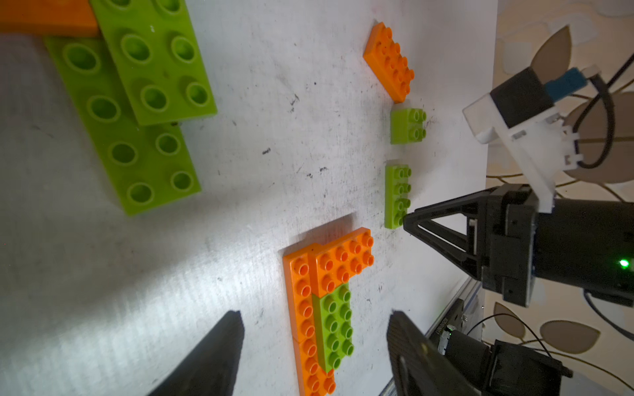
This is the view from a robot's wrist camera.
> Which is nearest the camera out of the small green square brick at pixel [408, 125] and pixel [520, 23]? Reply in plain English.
The small green square brick at pixel [408, 125] is closer to the camera.
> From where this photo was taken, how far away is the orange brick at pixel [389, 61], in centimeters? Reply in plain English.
The orange brick at pixel [389, 61] sits about 19.4 cm away.
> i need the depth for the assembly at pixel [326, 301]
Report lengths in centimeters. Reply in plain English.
I'd estimate 16.4 cm.
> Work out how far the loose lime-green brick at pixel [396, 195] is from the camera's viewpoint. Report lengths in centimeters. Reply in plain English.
It's about 23.1 cm away.
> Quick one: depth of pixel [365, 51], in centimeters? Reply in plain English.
Somewhere near 19.0 cm.
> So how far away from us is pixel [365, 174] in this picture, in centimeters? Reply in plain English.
It's about 20.9 cm away.
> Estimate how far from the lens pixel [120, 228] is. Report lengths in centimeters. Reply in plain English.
About 10.0 cm.
